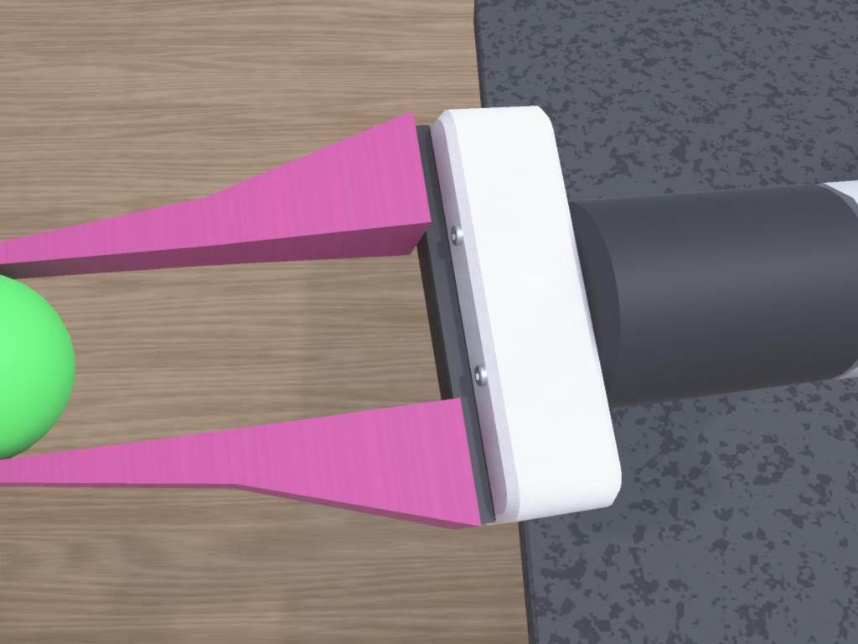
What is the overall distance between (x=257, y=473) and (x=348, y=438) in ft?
0.069

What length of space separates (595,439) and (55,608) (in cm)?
102.8

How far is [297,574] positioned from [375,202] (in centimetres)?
94.3

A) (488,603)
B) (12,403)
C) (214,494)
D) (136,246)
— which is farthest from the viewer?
(214,494)

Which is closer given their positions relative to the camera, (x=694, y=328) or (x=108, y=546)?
(x=694, y=328)

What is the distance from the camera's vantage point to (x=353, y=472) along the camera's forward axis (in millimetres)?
200

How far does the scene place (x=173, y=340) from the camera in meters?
1.294

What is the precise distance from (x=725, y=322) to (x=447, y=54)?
155.1 cm

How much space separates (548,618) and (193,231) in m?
0.301

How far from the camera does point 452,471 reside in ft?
0.666

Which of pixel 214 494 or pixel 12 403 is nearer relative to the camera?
pixel 12 403

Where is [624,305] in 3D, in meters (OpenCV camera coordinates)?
(0.045, -0.004, 0.207)

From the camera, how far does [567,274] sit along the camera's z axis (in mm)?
214

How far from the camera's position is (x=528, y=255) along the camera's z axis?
0.213 meters

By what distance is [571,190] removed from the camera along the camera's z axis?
0.607 meters

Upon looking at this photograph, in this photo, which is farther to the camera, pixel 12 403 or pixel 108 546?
pixel 108 546

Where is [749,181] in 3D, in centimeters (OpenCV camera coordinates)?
(21.6, -9.5, 61.2)

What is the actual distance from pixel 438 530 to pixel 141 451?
37.67 inches

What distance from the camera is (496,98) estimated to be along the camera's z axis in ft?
2.177

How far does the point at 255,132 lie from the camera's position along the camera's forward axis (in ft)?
5.101

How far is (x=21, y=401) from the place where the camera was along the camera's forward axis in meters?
0.185

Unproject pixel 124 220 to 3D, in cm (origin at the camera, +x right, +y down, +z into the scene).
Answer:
(-6.9, -2.3, 20.6)

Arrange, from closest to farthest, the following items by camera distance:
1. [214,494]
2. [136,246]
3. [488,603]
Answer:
1. [136,246]
2. [488,603]
3. [214,494]
